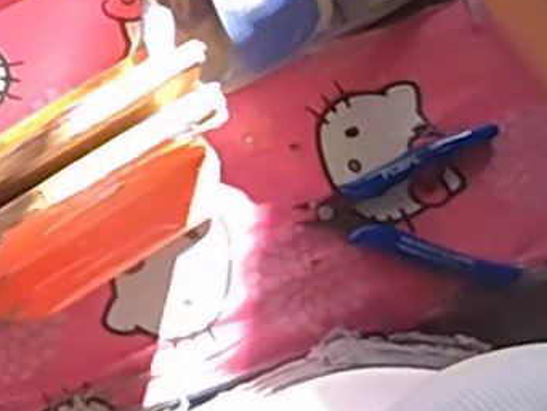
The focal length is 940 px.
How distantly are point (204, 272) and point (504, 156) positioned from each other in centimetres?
18.6

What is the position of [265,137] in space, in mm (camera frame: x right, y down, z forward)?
(-5, -39, 545)

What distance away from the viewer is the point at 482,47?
57.3 cm

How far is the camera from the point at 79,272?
1.676 feet

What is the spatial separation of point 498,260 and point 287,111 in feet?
0.471

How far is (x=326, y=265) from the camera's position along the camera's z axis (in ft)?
1.769

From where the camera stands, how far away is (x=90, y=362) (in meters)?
0.512

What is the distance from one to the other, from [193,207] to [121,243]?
4.8 centimetres

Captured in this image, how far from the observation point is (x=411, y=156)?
545mm

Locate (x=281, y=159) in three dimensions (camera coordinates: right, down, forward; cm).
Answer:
(0.4, -2.6, 54.4)

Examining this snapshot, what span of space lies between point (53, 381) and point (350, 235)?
185 millimetres

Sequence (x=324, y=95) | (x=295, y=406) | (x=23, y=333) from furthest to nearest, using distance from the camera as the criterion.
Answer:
1. (x=324, y=95)
2. (x=23, y=333)
3. (x=295, y=406)

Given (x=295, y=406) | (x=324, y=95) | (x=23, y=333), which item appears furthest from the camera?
(x=324, y=95)

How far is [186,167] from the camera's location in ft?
1.709

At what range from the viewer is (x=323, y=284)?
538 millimetres

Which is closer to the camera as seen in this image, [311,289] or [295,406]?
[295,406]

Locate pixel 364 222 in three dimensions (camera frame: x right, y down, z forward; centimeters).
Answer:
(5.1, 0.9, 54.6)

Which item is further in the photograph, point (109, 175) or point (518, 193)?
point (518, 193)

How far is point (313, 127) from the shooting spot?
554mm

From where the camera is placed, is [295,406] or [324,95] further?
[324,95]

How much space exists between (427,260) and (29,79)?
24.8cm

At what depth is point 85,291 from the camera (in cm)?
51.2

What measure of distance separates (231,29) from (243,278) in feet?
0.452
